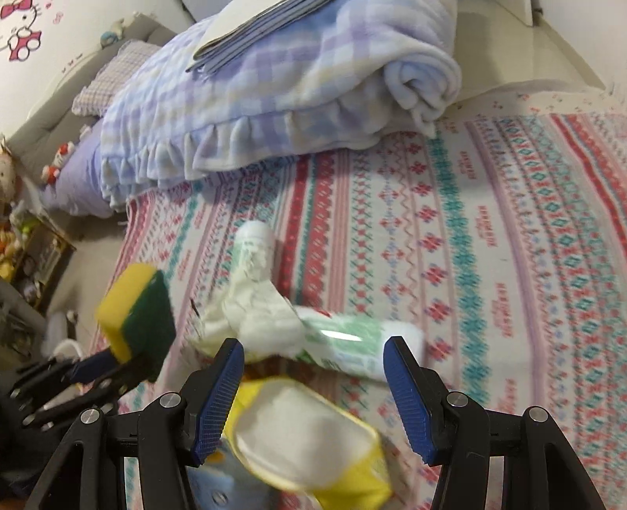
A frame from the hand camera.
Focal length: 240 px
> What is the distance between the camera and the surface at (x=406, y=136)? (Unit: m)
0.238
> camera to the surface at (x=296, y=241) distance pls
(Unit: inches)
9.2
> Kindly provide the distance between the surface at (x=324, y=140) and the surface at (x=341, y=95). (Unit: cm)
5.7
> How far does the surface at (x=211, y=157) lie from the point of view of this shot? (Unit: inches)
10.5
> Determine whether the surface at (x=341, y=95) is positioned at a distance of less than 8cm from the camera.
No
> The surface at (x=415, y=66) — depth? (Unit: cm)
14.3
